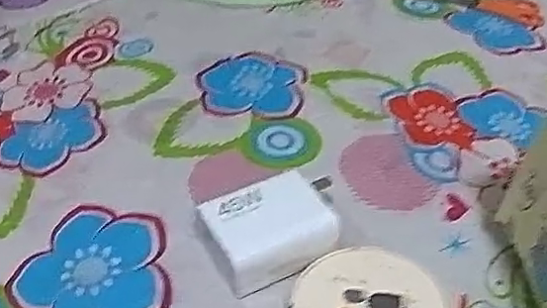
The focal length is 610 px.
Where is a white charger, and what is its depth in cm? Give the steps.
Pixel: (267, 226)
Opposite edges: (219, 253), (327, 201)
Apparent size = sqrt((327 - 219)^2 + (253 - 201)^2) = 120 px
Real size ≈ 5.8 cm
Depth = focal length * real size / apparent size = 610 * 5.8 / 120 = 29.5 cm
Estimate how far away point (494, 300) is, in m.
0.281
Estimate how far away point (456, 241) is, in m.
0.308
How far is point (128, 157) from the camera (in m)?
0.354
